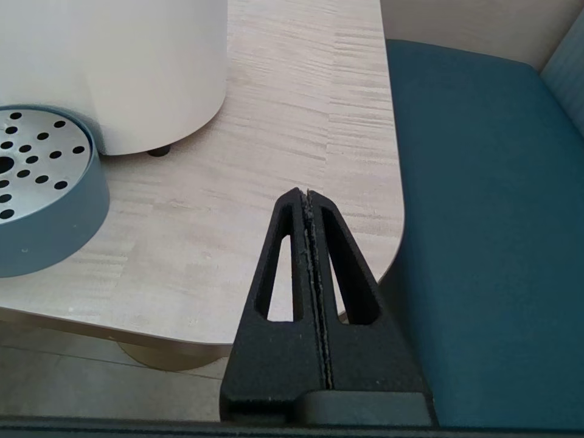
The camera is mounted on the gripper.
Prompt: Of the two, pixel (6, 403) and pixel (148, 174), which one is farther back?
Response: Looks like pixel (6, 403).

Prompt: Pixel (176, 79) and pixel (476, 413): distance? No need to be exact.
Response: Close to 46 centimetres.

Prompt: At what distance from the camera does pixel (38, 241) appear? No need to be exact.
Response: I'd say 23 centimetres.

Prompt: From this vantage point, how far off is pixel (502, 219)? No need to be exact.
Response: 65 centimetres from the camera.

